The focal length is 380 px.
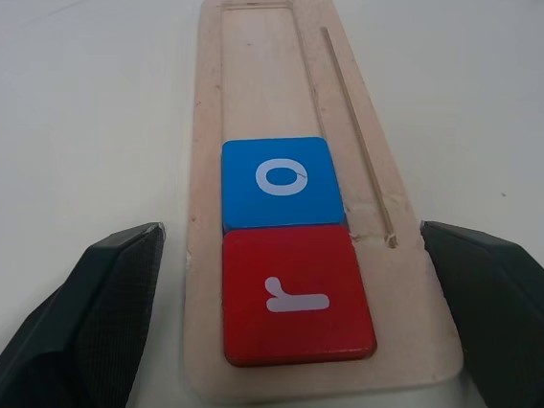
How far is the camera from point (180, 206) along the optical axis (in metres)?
0.115

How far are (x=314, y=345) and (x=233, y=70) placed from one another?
10.7cm

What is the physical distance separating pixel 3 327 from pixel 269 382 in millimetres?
69

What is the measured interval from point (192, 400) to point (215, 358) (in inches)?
0.51

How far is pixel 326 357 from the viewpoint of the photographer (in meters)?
0.078

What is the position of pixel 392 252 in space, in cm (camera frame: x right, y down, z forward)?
(3.0, 1.2, 9.6)

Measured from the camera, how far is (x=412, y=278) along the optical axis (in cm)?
9.2

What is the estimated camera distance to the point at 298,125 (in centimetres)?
12.7

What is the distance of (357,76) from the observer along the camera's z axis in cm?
14.0

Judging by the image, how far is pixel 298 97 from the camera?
0.136 metres

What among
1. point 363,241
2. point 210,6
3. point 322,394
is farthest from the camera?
point 210,6

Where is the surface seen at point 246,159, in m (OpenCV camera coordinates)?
(-0.007, -0.013, 0.108)

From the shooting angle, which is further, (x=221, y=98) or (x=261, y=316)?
(x=221, y=98)

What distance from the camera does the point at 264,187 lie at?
10.2cm

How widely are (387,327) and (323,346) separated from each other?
17mm

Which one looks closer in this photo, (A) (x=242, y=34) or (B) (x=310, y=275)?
(B) (x=310, y=275)

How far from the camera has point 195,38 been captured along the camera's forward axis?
0.167m

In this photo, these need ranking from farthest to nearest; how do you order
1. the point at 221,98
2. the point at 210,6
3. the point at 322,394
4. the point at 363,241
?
the point at 210,6 → the point at 221,98 → the point at 363,241 → the point at 322,394

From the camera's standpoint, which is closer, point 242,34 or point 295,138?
point 295,138

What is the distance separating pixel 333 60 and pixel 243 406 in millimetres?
123

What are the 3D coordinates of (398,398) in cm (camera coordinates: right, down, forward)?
(2.8, 4.4, 8.5)

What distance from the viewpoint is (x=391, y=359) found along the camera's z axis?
0.081m

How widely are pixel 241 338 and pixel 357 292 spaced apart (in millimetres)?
28
